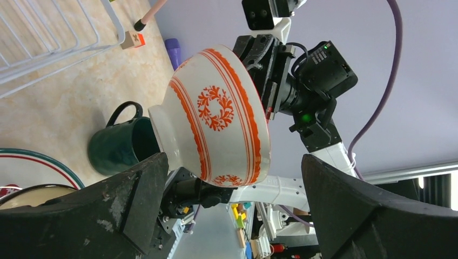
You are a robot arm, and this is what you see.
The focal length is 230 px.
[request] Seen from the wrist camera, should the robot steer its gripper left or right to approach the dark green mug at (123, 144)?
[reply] left
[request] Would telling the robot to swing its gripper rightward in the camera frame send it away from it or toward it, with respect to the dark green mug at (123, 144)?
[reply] away from it
